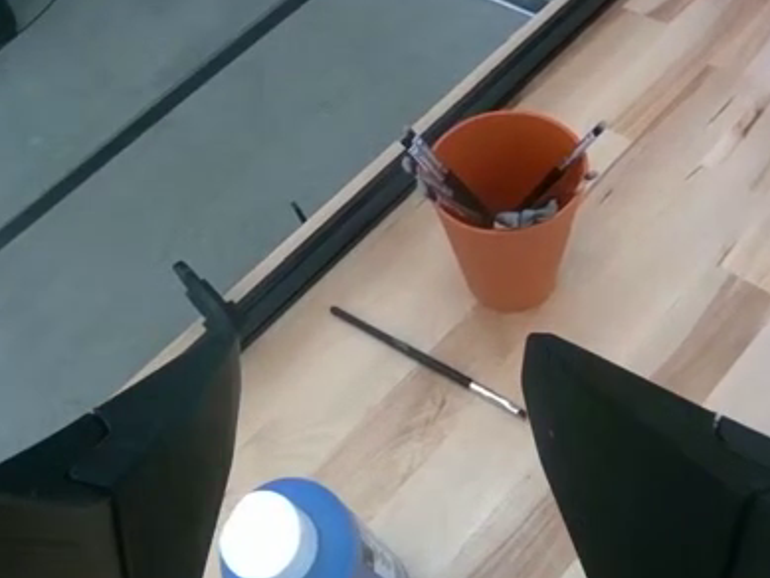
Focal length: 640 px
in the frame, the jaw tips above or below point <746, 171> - below
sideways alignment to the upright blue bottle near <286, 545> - left by 1.0 in
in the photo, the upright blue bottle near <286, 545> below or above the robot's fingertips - below
